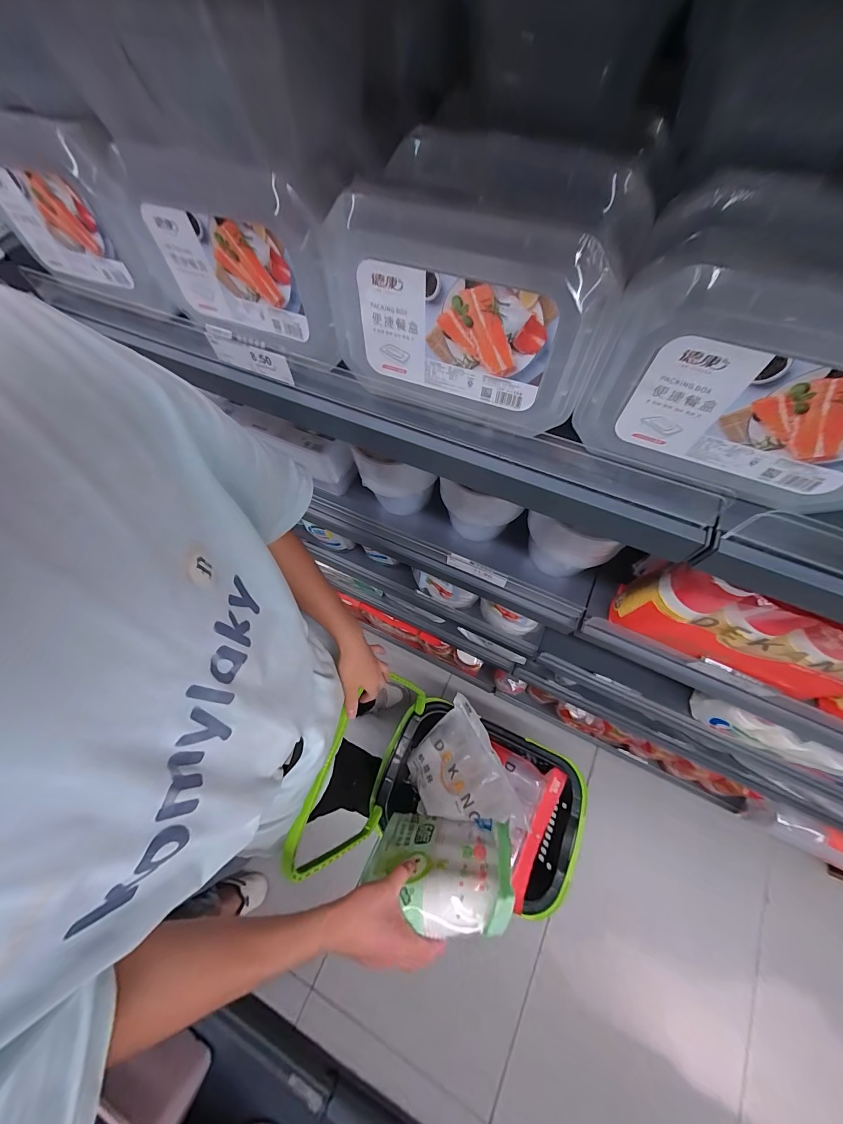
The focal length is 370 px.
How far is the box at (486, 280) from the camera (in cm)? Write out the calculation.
Opposite edges: (321, 230), (651, 230)
True size ≈ 24.5 cm
Apparent size = 651 - 321 = 330 px
Distance = focal length · true size / apparent size = 370 · 24.5 / 330 = 27.5 cm
